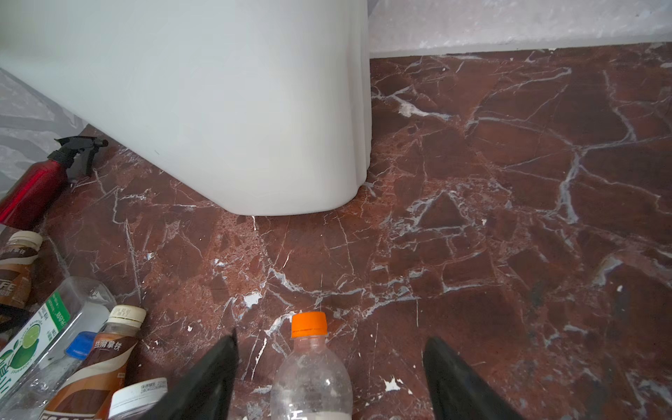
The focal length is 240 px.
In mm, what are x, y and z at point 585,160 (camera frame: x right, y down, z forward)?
(255, -47, 233)

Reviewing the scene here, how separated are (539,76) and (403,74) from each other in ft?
0.53

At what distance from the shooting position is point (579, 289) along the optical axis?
19.3 centimetres

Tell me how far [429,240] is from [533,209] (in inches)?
3.95

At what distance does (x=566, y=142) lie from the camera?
245mm

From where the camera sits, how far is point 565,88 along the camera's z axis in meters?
0.27

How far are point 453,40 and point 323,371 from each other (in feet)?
1.46

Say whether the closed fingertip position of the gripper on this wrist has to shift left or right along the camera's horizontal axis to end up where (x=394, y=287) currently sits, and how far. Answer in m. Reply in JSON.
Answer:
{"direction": "right", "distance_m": 0.066}

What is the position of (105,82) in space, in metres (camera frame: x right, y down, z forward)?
(-0.117, -0.064, 0.124)

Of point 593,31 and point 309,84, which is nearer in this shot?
point 309,84

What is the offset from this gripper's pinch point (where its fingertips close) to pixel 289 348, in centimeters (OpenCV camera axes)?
(-3.6, 7.4, 13.6)

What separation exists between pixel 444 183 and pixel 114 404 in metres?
0.36

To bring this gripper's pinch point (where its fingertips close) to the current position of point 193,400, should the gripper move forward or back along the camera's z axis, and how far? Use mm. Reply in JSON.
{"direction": "back", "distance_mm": 29}

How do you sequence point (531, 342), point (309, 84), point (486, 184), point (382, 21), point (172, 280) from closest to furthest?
point (309, 84)
point (531, 342)
point (486, 184)
point (172, 280)
point (382, 21)

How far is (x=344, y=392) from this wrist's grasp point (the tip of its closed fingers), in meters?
0.10

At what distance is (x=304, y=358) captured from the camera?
0.18 meters

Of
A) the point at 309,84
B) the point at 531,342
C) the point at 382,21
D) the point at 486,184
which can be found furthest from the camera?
the point at 382,21

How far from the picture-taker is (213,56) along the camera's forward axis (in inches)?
4.31

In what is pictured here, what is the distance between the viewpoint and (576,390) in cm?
17.0

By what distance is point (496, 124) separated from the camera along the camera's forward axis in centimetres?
27.4

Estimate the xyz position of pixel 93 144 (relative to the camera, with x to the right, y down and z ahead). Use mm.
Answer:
(-438, -118, 444)

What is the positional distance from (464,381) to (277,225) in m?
0.25

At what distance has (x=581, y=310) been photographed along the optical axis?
0.617ft

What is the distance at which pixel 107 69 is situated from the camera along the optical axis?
0.382ft

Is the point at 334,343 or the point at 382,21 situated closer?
the point at 334,343

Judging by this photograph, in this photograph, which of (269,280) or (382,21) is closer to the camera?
(269,280)

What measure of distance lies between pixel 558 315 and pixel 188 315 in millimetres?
356
